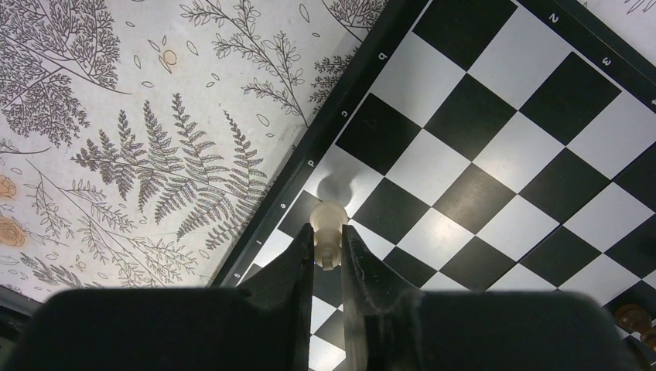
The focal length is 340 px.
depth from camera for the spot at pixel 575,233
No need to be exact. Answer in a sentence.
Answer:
The z-distance from the camera to the spot at pixel 575,233 is 182 mm.
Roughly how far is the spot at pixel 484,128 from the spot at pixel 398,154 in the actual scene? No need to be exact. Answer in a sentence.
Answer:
The actual distance between the spot at pixel 484,128 and the spot at pixel 398,154 is close to 43 mm.
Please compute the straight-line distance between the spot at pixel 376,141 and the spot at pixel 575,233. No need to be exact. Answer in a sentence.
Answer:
The straight-line distance between the spot at pixel 376,141 and the spot at pixel 575,233 is 122 mm.
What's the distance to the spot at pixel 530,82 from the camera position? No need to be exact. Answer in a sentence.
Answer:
From the viewpoint of this photo, the spot at pixel 530,82 is 151 mm away.
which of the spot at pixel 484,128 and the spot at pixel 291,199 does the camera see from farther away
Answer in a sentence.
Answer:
Of the spot at pixel 484,128 and the spot at pixel 291,199, the more remote from the camera is the spot at pixel 291,199.
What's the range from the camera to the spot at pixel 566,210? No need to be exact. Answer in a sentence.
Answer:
Looking through the camera, the spot at pixel 566,210 is about 177 mm away.
